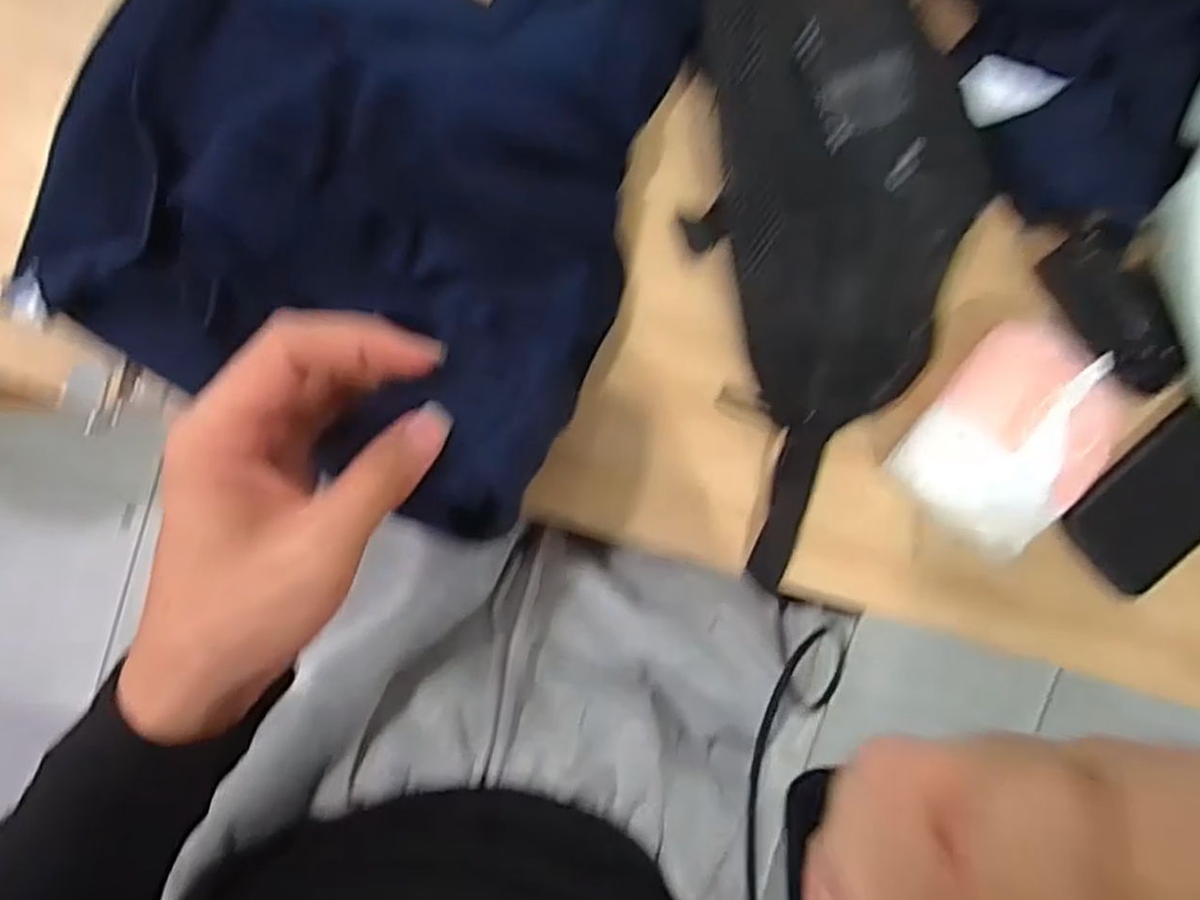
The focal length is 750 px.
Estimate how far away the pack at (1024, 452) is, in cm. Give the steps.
Edge pixels: (1087, 352), (945, 528)
Physical size ≈ 13.6 cm
Apparent size = √((1087 − 945)² + (528 − 352)²) = 226 px
Distance from the camera = focal length × physical size / apparent size = 750 × 13.6 / 226 = 45.1 cm
